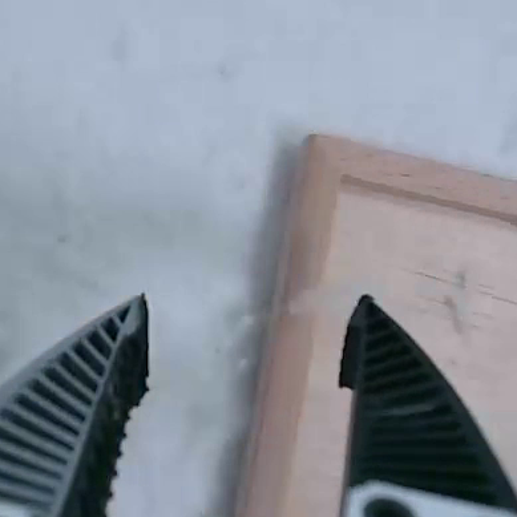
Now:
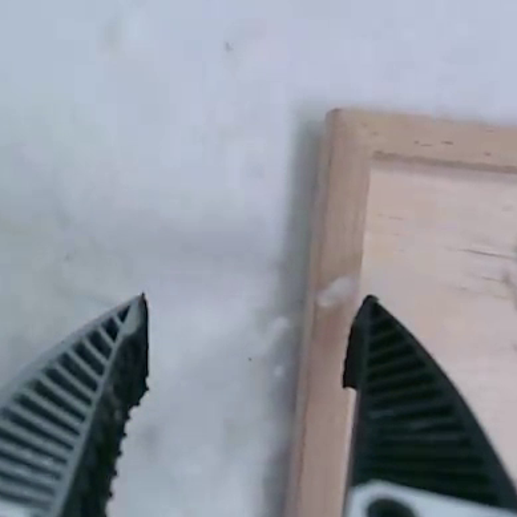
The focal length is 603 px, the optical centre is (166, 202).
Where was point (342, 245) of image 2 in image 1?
[308, 255]
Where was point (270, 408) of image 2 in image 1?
[232, 398]
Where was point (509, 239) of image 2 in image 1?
[453, 267]
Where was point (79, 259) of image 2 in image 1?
[73, 245]
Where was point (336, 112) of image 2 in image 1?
[313, 137]
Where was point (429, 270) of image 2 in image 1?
[382, 286]
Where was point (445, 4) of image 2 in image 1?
[412, 59]
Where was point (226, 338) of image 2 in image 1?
[199, 330]
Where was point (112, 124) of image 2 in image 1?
[116, 127]
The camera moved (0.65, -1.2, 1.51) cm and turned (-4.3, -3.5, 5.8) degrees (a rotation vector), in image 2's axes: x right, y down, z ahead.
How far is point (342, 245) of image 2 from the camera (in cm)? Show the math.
In image 1: (308, 255)
Lens distortion: small
Corrected for the turn = (308, 255) rotated by (4.3, 3.5, -5.8) degrees = (349, 193)
Disparity in y = 193 - 245 = -52 px
Pixels from centre = 193 - 202 = -9 px
Depth = (focal length * move down - pixels from centre * move ahead) / disparity = (603 * (-1.2) - (-9) * 1.51) / (-52) = (-723.6 - (-13.59)) / (-52) = -710.01 / (-52) = 13.7 cm
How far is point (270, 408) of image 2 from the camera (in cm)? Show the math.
In image 1: (232, 398)
Lens distortion: small
Corrected for the turn = (232, 398) rotated by (4.3, 3.5, -5.8) degrees = (285, 341)
Disparity in y = 341 - 408 = -67 px
Pixels from centre = 341 - 202 = 139 px
Depth = (focal length * move down - pixels from centre * move ahead) / disparity = (603 * (-1.2) - 139 * 1.51) / (-67) = (-723.6 - 209.89) / (-67) = -933.49 / (-67) = 13.9 cm
